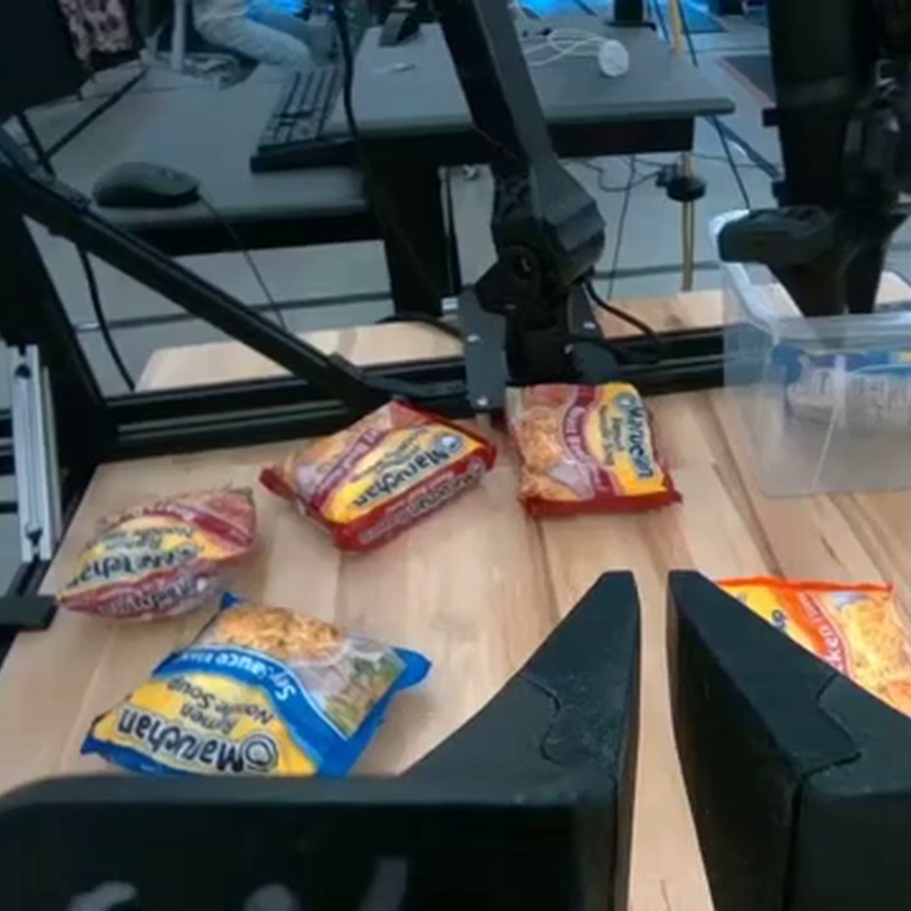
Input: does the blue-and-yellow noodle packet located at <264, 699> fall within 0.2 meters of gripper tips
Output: no
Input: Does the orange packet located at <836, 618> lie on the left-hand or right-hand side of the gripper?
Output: Pretty sure it's right.
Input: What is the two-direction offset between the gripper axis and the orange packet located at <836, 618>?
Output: Move 5.1 inches right and 7.3 inches down.
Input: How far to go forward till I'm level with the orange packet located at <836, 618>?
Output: Something like 11.8 inches.
